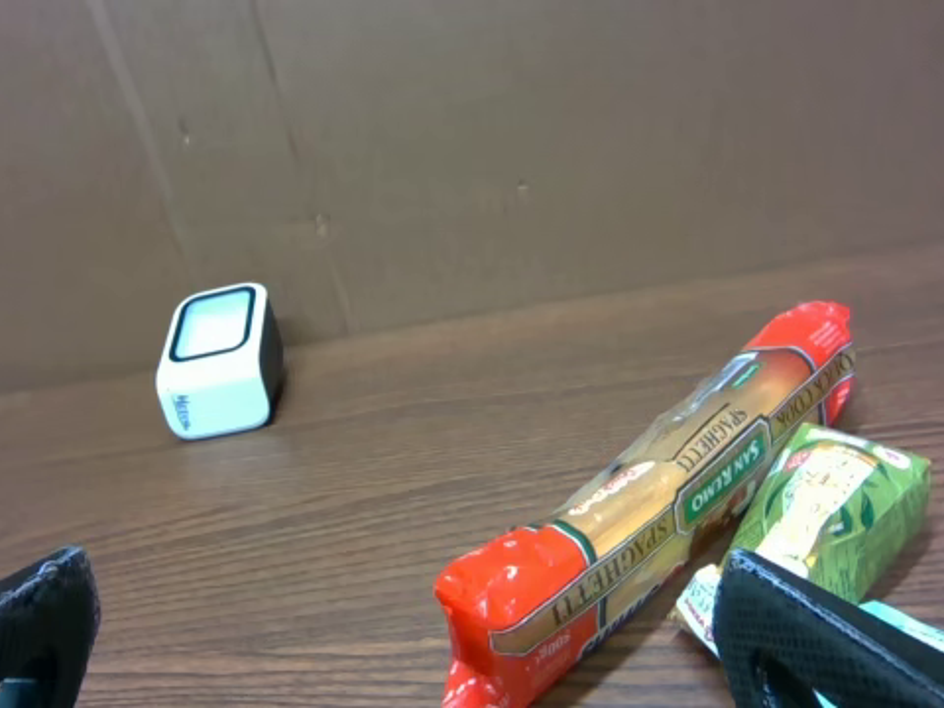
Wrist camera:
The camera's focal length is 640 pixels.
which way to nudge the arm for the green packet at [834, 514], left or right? right
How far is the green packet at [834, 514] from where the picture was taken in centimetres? 24.9
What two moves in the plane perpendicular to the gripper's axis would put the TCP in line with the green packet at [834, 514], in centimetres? right by 16.9; down by 9.1
